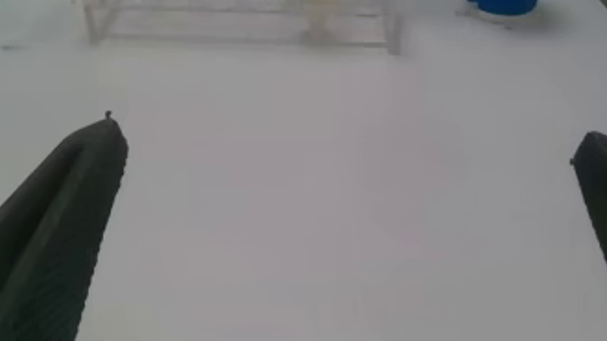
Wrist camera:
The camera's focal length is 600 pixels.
How far away from the viewer does the spot at (163, 37) sit in millimeters? Reply in plain English.
Its depth is about 463mm.
Which one is deeper in the image, the spot at (321, 83) or the spot at (131, 292)? Reply in plain English.
That would be the spot at (321, 83).
Is the spot at (255, 172) nearer to the camera than the spot at (161, 91), or the other way round? Reply in plain English.
The spot at (255, 172) is in front.
Can you measure the spot at (321, 83) to the spot at (131, 292) in millimeters? Reply in plain English.
~206mm
I'd like the distance from the camera to the spot at (273, 96). Use millimeters. Reply in plain English.
Estimated at 407mm.
Has the spot at (589, 24) got more than 700mm of space between it and the camera? Reply YES or NO.
NO.
